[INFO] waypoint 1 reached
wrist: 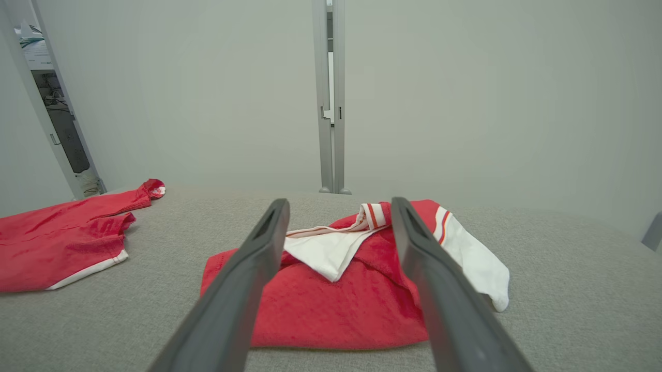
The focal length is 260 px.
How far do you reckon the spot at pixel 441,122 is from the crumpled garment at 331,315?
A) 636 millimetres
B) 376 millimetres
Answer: A
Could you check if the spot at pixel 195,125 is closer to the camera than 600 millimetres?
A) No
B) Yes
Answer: A
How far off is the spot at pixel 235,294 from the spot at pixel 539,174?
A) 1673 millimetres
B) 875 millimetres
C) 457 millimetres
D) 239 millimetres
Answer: B
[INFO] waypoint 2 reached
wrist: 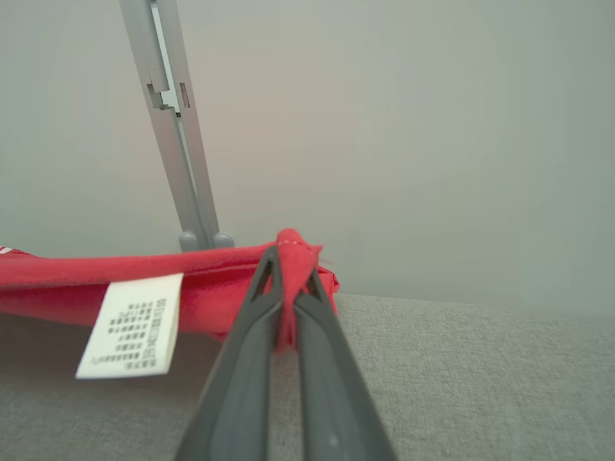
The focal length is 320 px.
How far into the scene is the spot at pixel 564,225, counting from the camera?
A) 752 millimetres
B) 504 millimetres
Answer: B
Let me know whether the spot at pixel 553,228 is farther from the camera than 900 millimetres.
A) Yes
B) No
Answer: B
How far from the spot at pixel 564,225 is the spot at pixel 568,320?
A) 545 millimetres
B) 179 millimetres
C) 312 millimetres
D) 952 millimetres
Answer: C
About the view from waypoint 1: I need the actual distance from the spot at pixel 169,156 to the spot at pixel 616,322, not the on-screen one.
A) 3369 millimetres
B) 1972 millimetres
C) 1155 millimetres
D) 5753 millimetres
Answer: C
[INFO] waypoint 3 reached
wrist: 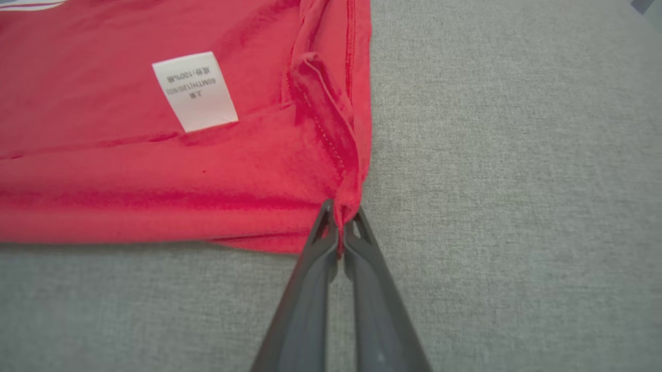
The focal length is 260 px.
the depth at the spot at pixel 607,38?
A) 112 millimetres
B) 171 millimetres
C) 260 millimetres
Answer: B
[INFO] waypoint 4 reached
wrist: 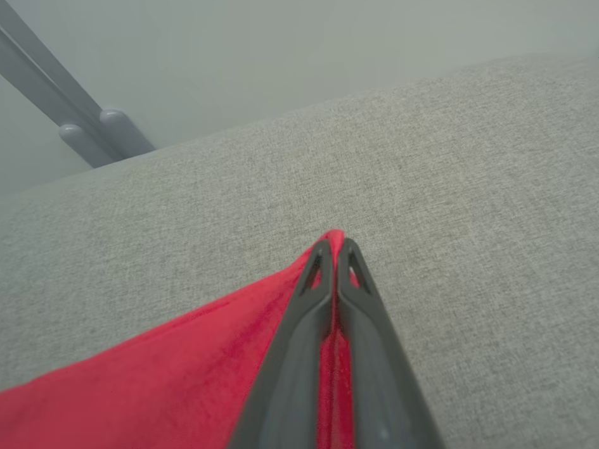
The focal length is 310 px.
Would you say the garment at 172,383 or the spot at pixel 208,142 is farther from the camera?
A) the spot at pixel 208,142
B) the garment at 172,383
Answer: A
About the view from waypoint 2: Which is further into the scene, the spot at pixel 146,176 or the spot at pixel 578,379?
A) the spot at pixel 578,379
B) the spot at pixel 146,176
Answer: B
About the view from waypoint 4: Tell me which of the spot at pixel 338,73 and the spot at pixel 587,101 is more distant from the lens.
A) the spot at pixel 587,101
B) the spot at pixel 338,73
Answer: B
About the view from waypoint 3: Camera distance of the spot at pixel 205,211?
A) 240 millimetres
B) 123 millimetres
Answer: B
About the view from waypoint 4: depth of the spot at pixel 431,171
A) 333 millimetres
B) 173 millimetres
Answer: B
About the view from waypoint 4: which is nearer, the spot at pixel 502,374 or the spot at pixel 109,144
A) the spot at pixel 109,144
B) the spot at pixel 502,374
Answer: B
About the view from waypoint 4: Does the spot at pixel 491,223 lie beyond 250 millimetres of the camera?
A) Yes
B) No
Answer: B
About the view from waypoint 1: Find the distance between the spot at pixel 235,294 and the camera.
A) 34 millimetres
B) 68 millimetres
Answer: B
